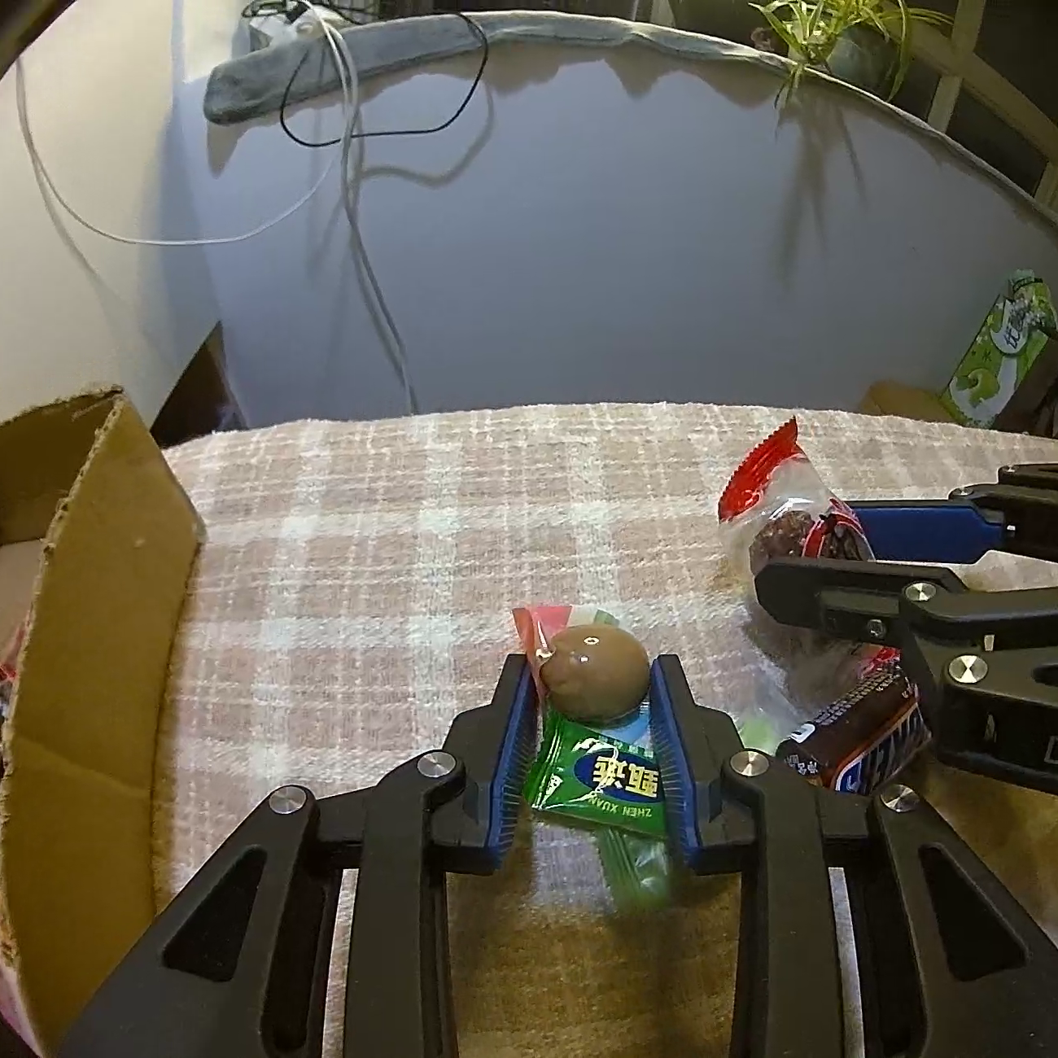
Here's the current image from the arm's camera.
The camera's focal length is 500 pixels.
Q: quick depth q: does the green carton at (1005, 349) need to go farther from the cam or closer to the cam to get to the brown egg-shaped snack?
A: closer
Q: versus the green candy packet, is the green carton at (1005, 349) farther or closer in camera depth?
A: farther
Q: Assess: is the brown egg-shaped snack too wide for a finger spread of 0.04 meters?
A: no
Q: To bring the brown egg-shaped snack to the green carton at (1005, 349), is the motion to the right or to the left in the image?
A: right
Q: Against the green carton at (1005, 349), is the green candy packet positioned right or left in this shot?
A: left
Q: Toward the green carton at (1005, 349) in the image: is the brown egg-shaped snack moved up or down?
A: up
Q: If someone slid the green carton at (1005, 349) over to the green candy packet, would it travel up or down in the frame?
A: down
